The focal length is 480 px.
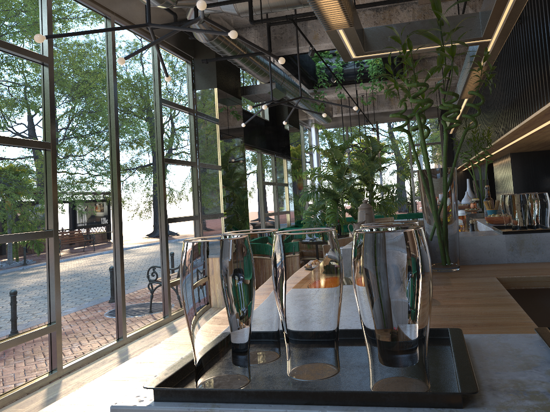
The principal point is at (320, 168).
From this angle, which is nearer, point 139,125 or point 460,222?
point 460,222

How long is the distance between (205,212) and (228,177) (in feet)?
2.10

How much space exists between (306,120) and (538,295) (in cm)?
1244

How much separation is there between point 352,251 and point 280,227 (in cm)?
1065

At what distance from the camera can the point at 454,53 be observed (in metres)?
2.30

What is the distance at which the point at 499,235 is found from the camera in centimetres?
253

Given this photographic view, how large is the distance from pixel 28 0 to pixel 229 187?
3.82 meters

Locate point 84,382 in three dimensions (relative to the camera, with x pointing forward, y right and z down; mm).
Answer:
(4171, -2060, 1877)

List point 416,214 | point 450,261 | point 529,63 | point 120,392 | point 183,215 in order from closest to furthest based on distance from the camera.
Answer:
point 120,392 < point 450,261 < point 529,63 < point 183,215 < point 416,214

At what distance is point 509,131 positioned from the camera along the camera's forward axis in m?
5.13

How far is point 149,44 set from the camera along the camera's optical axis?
3.66m

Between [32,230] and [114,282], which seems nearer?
[32,230]

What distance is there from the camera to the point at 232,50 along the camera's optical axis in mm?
6430

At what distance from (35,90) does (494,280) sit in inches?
168

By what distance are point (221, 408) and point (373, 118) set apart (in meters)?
14.6

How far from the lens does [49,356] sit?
431cm

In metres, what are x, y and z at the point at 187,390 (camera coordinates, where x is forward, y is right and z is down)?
(0.62, -0.17, 0.29)

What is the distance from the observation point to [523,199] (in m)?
2.57

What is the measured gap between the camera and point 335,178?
11351 mm

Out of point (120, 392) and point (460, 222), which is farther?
point (460, 222)

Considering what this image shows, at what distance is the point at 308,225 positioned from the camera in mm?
10786

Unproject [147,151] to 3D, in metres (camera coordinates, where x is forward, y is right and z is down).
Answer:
(6.13, -2.22, -0.22)

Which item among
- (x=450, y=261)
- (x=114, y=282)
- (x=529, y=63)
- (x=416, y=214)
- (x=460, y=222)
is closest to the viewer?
(x=450, y=261)
